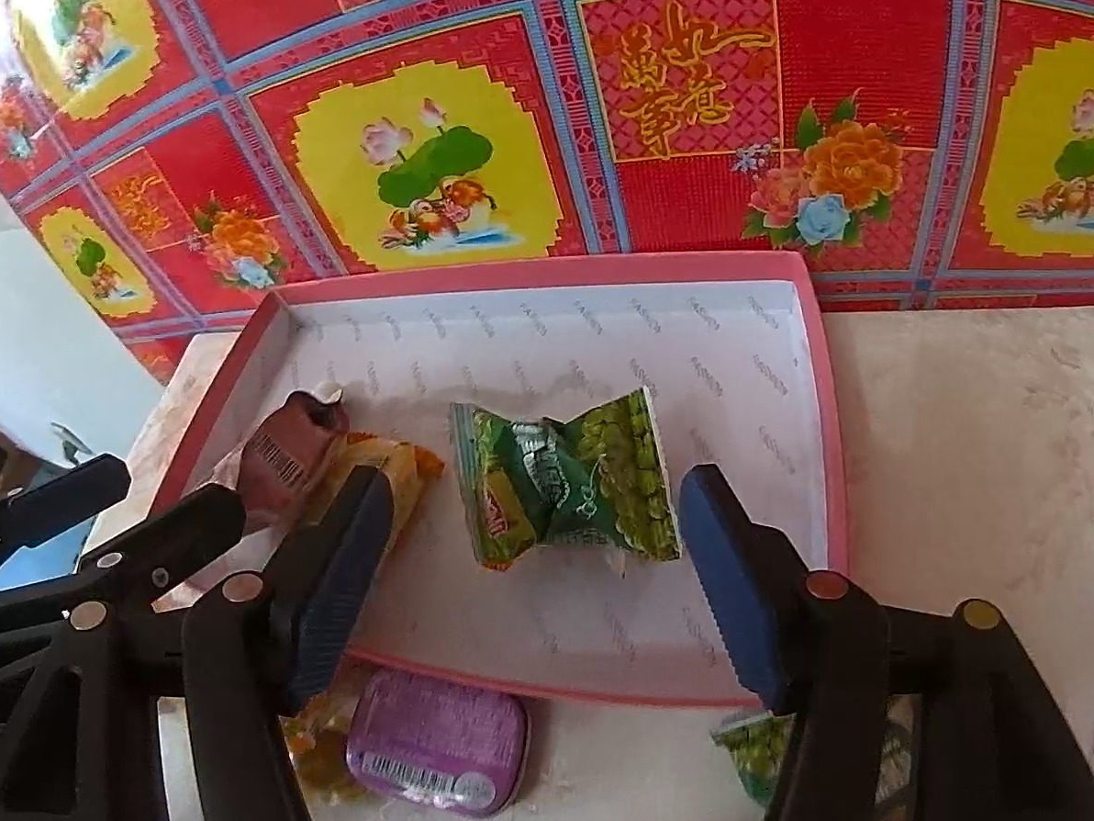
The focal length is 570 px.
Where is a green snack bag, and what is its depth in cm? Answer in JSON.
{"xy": [564, 489], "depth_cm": 15.4}
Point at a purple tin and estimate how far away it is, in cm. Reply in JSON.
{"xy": [438, 735], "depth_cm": 14.1}
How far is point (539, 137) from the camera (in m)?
0.21
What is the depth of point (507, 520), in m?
0.15
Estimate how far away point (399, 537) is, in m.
0.21
